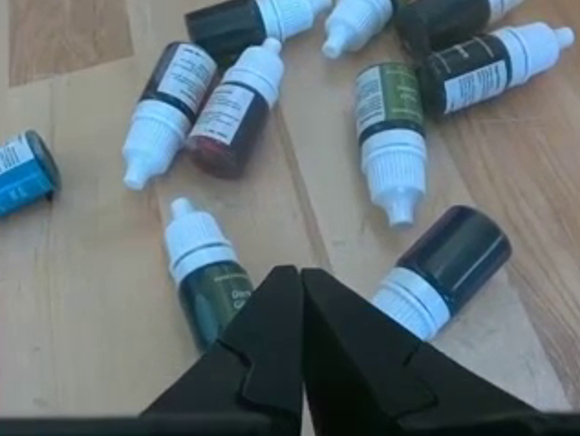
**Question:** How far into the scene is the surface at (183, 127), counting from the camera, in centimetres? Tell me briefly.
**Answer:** Measured from the camera, the surface at (183, 127) is 17.5 centimetres away.

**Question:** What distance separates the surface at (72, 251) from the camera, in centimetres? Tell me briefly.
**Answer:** The surface at (72, 251) appears at a camera distance of 17.1 centimetres.

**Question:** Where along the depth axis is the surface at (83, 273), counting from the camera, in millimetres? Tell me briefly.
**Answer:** The depth of the surface at (83, 273) is 168 millimetres.

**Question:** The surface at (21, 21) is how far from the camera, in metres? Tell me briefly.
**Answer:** The depth of the surface at (21, 21) is 0.217 metres.

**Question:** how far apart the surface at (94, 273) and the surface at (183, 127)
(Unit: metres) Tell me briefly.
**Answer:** As the crow flies, the surface at (94, 273) to the surface at (183, 127) is 0.050 metres.

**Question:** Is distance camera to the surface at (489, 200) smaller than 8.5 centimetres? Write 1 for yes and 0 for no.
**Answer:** 0

